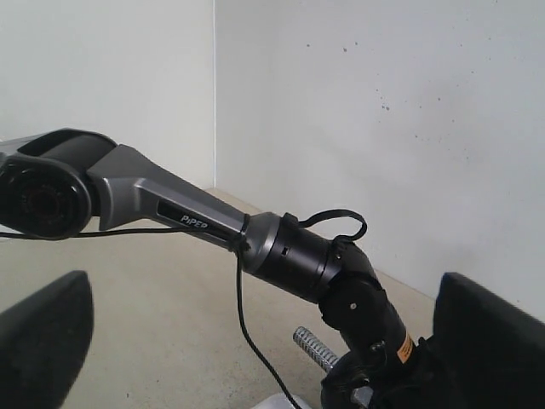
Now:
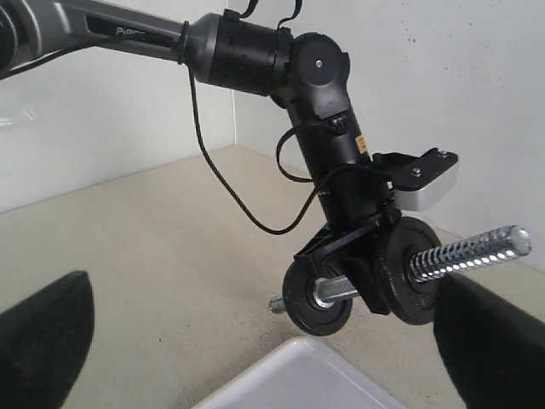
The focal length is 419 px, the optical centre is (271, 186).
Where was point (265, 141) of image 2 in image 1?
[243, 187]
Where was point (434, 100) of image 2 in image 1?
[405, 165]
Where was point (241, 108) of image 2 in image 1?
[222, 153]
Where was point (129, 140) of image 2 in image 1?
hidden
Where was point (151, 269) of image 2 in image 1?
[122, 318]
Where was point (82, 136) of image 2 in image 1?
hidden
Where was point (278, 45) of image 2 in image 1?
moved
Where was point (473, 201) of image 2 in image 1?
[440, 261]
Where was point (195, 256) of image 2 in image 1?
[168, 305]
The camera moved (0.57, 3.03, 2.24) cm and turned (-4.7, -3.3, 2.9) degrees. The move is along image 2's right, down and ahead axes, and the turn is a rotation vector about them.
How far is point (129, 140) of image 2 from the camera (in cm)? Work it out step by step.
In image 1: hidden, so can't triangulate
Estimated depth ≈ 98.2 cm
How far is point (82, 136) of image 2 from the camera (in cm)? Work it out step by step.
In image 1: hidden, so can't triangulate
Estimated depth ≈ 90.7 cm
